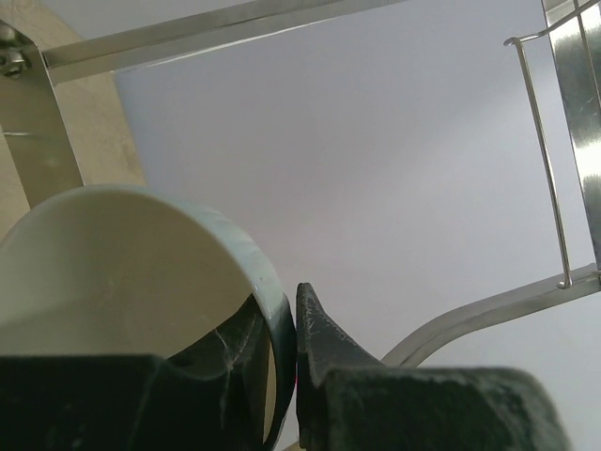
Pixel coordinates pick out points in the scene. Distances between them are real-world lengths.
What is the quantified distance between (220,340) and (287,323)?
0.029 meters

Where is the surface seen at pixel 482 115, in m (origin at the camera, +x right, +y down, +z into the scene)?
(0.300, -0.192, 0.613)

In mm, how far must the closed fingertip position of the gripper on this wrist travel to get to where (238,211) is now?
453

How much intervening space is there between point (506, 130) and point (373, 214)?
0.896 ft

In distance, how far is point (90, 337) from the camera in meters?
0.145

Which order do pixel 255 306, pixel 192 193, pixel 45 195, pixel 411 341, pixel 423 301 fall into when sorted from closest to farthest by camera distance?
1. pixel 255 306
2. pixel 45 195
3. pixel 411 341
4. pixel 192 193
5. pixel 423 301

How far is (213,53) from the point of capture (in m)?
0.577

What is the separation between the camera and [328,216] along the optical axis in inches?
23.70

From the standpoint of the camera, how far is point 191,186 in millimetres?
577

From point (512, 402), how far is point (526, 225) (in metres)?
0.700

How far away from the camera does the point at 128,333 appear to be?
0.149 metres

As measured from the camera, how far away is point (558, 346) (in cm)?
63.8

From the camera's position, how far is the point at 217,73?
1.897 ft

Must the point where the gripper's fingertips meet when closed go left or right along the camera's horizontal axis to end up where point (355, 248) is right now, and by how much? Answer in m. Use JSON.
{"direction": "right", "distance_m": 0.092}

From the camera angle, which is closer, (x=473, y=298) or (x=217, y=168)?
(x=217, y=168)

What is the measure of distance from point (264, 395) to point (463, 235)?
1.928 ft

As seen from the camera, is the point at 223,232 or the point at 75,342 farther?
the point at 75,342

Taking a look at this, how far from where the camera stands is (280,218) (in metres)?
0.595

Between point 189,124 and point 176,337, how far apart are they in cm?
49.3

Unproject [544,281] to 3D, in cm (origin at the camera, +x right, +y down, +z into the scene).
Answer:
(14.2, 3.1, 21.5)

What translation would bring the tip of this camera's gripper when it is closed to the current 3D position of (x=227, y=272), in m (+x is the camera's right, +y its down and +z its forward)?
(-0.019, -0.010, -0.019)

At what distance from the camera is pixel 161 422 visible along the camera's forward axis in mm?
39

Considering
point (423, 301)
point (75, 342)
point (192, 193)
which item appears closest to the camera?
point (75, 342)

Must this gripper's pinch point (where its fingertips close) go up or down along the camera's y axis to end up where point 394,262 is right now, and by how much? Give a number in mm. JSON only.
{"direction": "down", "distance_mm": 32}

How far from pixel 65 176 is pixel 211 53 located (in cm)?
46.6

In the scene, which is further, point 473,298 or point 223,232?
point 473,298

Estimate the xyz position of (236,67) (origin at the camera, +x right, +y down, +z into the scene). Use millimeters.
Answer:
(-110, -258, 580)
